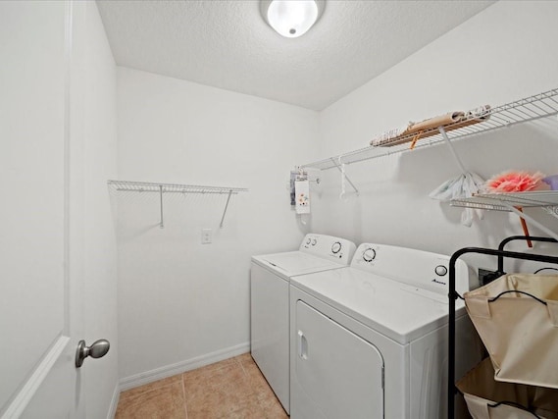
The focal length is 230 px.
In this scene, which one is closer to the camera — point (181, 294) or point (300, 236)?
point (181, 294)

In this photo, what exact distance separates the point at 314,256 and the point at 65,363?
1.81 meters

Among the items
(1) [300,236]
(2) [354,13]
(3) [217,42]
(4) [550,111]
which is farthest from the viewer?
(1) [300,236]

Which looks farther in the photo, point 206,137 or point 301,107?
point 301,107

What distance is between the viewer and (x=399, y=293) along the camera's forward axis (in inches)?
48.4

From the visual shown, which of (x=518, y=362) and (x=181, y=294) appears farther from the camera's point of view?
(x=181, y=294)

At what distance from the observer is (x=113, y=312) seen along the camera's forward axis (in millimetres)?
1594

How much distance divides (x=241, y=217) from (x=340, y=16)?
168 centimetres

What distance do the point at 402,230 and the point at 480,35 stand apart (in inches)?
50.4

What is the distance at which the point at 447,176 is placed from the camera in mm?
1466

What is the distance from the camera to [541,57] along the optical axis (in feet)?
3.63

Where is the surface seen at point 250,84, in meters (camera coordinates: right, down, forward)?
(-0.26, -1.15, 2.10)

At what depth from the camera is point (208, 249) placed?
2078 mm

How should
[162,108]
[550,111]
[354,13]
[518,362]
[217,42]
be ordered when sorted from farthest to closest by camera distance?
[162,108] → [217,42] → [354,13] → [550,111] → [518,362]

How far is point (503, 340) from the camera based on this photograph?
2.47 ft

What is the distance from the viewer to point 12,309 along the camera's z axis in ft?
1.31

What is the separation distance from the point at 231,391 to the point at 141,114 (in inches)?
90.4

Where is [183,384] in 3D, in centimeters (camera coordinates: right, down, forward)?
(-76, 140, 182)

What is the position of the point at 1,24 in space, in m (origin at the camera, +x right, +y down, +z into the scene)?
(-0.48, -0.32, 0.40)

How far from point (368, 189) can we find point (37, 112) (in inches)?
79.9

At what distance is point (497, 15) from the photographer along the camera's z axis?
4.10ft

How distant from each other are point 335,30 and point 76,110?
1518 millimetres

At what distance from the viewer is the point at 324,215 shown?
2.57 metres
